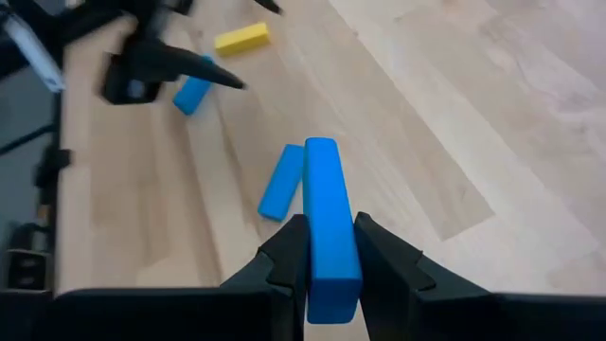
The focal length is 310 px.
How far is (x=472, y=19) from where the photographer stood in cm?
33.7

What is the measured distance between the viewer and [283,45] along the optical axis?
1.299 feet

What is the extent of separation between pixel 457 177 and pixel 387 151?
66 millimetres

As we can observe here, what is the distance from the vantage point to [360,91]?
334 mm

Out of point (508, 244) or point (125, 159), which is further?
point (125, 159)

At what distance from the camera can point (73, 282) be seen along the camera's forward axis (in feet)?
1.058

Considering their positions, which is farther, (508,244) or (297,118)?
(297,118)

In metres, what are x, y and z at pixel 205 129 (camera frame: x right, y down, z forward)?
(-0.119, -0.053, 0.368)

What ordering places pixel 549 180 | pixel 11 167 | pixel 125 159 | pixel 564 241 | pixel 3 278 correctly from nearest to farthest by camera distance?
pixel 564 241, pixel 549 180, pixel 3 278, pixel 125 159, pixel 11 167

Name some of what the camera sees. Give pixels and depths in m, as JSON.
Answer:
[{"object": "yellow block", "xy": [240, 38], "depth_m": 0.401}, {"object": "long blue bar", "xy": [326, 213], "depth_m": 0.103}]

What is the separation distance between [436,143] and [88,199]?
0.400 metres

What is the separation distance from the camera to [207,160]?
34.7 centimetres

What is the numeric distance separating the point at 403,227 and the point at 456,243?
1.67 inches

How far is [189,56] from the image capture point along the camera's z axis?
0.734ft

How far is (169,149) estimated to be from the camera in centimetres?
36.9

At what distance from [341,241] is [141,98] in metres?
0.235

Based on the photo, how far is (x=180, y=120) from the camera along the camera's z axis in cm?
38.5

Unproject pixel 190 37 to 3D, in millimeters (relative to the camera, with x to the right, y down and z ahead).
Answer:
(-170, -203, 454)
